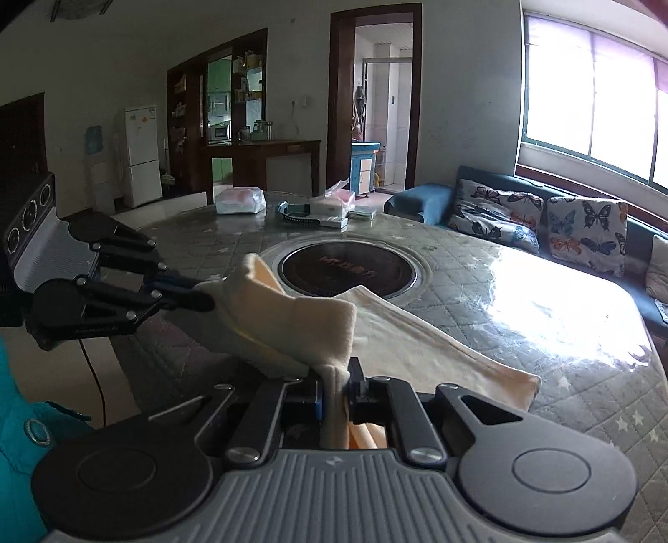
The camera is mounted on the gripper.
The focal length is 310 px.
Find the depth of pixel [444, 108].
[A] 10.4 feet [B] 6.3 feet

B

Can you tell how far pixel [189, 75] is from the camera?
[A] 10.8 feet [B] 21.9 feet

A

Which is nearer in depth, pixel [395, 99] or pixel [257, 413]?
[A] pixel [257, 413] [B] pixel [395, 99]

A

how far away is pixel [218, 175] from the camera in this shot
[A] 12.0 feet [B] 23.5 feet [C] 6.1 feet [D] 45.9 feet

A

How far into the scene is pixel [564, 88], counting from the camera?
[A] 5.7 feet [B] 8.7 feet

A

Is the camera more than 0.82 feet away from pixel [493, 347]?
[A] No [B] Yes

B

Could you work out the distance between pixel [218, 175] and pixel [564, 88]?
[A] 27.2 feet [B] 3.2 feet [C] 6.5 feet [D] 13.3 feet

D

